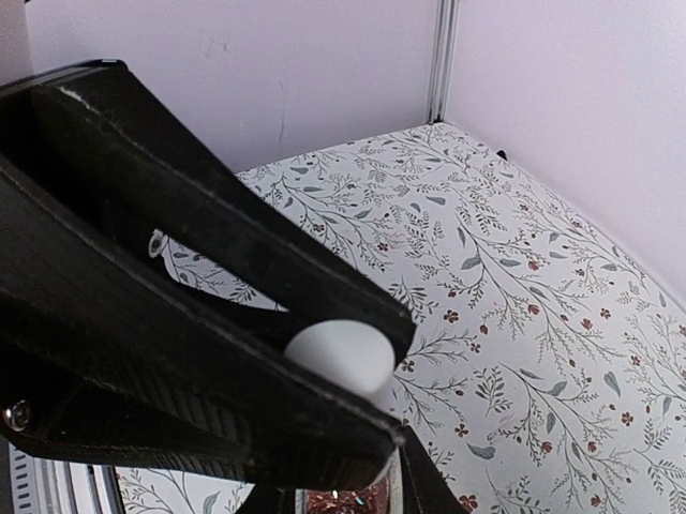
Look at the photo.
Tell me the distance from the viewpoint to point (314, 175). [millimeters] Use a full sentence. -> Seen from the camera, point (314, 175) lies at a depth of 575 millimeters.
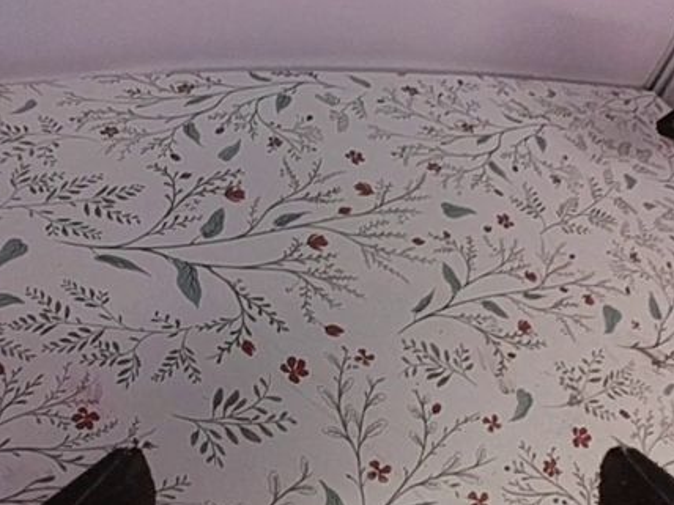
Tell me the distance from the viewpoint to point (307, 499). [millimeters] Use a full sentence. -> Seen from the camera, point (307, 499) lies at a depth of 270 millimeters.
